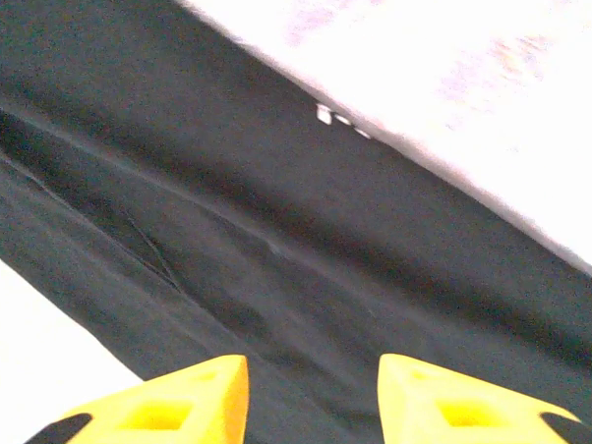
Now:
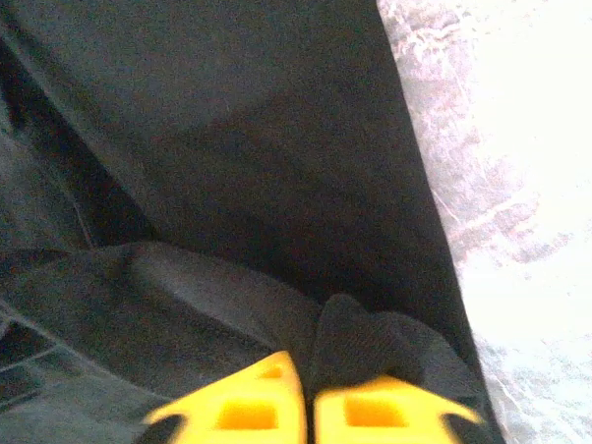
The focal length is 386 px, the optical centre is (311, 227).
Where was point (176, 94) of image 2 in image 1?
out of view
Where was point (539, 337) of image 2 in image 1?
[443, 121]
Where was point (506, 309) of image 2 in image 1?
[405, 97]
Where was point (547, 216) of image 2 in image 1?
out of view
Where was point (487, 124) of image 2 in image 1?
out of view
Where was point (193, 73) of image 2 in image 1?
out of view
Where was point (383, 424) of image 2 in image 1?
on the gripper
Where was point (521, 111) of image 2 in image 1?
out of view
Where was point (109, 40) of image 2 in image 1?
out of view
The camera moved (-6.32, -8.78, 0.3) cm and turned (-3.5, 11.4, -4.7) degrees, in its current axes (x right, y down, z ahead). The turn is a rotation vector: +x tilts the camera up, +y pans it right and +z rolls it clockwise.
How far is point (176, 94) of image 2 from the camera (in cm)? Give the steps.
In image 1: out of view, so can't triangulate
Depth by eye ≈ 13.5 cm
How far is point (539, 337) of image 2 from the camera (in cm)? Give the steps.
In image 1: (443, 121)
Lens distortion: small
Corrected for the turn = (443, 121) rotated by (3.5, -11.4, 4.7) degrees = (372, 109)
Disparity in y = 109 - 337 = -228 px
Pixels from centre = 109 - 227 = -118 px
Depth = (focal length · move down - pixels from centre · move ahead) / disparity = (386 · (-8.78) - (-118) · 0.3) / (-228) = (-3389.08 - (-35.4)) / (-228) = -3353.68 / (-228) = 14.7 cm
